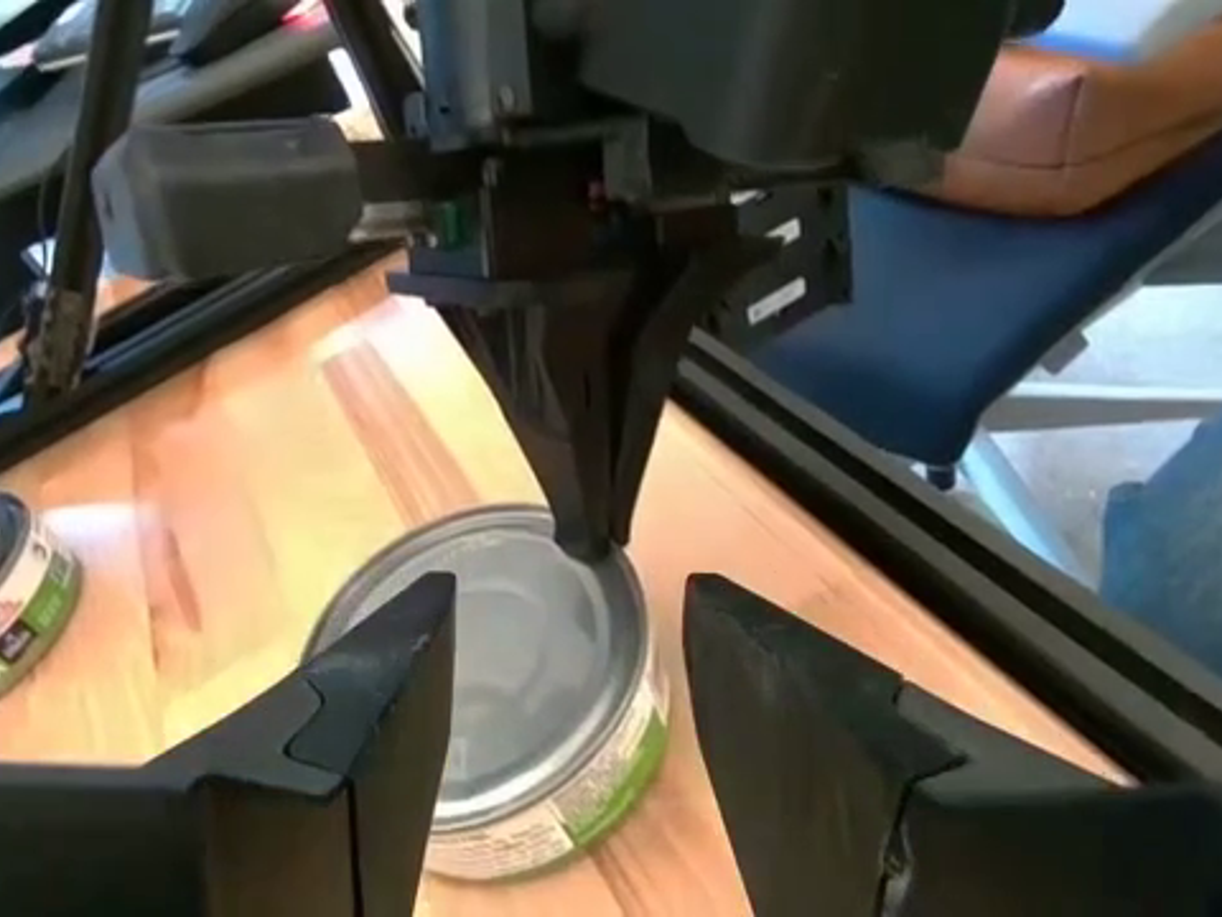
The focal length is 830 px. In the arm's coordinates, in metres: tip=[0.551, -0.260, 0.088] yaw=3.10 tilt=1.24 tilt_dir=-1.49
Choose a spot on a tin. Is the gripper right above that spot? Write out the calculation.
Tin: pixel (505, 676)
Where the gripper would land: (707, 889)
Error right in the picture ≈ -0.034 m
Error up in the picture ≈ 0.044 m
Picture right, in the arm's axes = (cos(yaw), sin(yaw)) = (cos(3.10), sin(3.10)) = (-0.999, 0.042)
Picture up, in the arm's axes = (-sin(yaw), cos(yaw)) = (-0.042, -0.999)
Move = error right × picture right + error up × picture up = -0.034 × (-0.999, 0.042) + 0.044 × (-0.042, -0.999) = (0.032, -0.045) m
Target = tip + move = (0.551, -0.260) + (0.032, -0.045) = (0.583, -0.305) m
Distance to move = √(0.032² + (-0.045)²) = 0.055 m
Lined up (within 0.02 m)? 0.055 ≥ 0.02, so no
